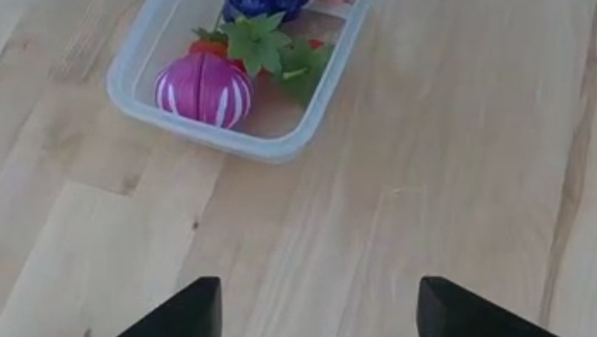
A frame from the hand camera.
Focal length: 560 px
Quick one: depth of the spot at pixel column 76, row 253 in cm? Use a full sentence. The estimated depth of the spot at pixel column 76, row 253 from the camera is 32.1 cm.
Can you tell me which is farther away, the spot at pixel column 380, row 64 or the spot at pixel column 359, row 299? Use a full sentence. As for the spot at pixel column 380, row 64 and the spot at pixel column 359, row 299, the farther away is the spot at pixel column 380, row 64.
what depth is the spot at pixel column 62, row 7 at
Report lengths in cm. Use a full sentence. Looking through the camera, the spot at pixel column 62, row 7 is about 40.4 cm away.
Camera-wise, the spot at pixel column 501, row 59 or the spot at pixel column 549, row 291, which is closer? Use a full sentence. In this photo, of the spot at pixel column 501, row 59 and the spot at pixel column 549, row 291, the one closer to the camera is the spot at pixel column 549, row 291.
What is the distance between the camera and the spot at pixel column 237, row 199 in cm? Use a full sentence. The spot at pixel column 237, row 199 has a depth from the camera of 32.5 cm.
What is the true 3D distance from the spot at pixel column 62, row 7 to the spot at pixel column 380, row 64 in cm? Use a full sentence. The 3D distance between the spot at pixel column 62, row 7 and the spot at pixel column 380, row 64 comes to 23.2 cm.
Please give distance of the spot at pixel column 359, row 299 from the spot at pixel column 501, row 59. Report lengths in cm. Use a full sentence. In the real scene, the spot at pixel column 359, row 299 and the spot at pixel column 501, row 59 are separated by 17.0 cm, point to point.
